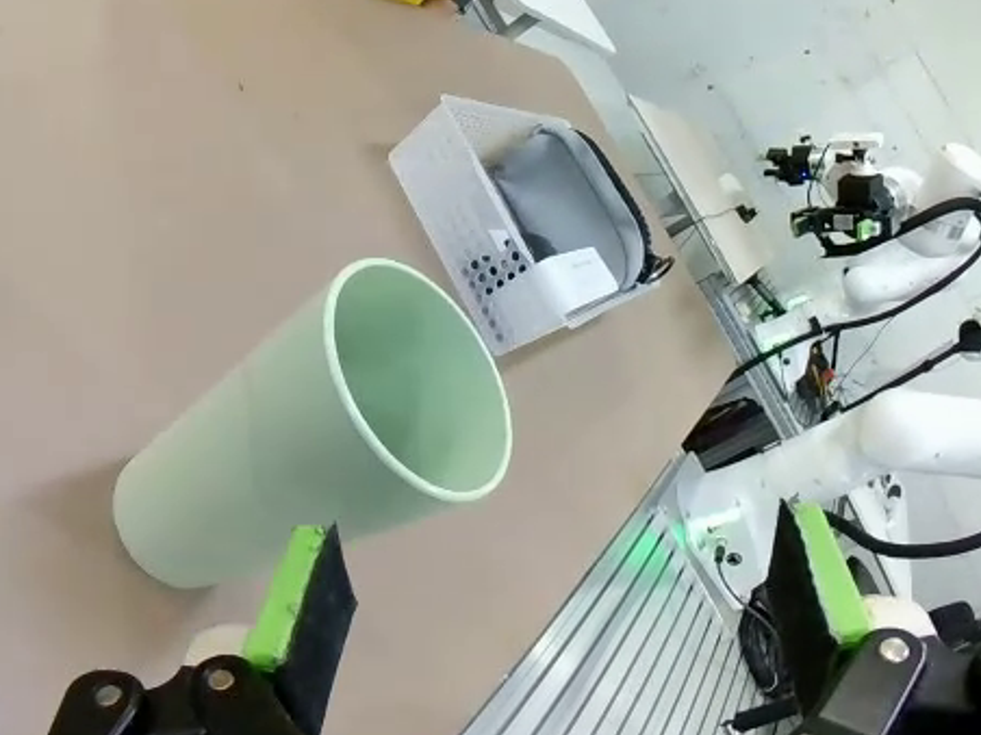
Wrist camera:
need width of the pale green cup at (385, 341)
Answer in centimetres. 7.4
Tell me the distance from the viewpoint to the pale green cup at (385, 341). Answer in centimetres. 29.9
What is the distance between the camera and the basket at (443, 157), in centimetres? 61.5
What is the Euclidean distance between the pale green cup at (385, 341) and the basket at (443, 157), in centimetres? 34.0
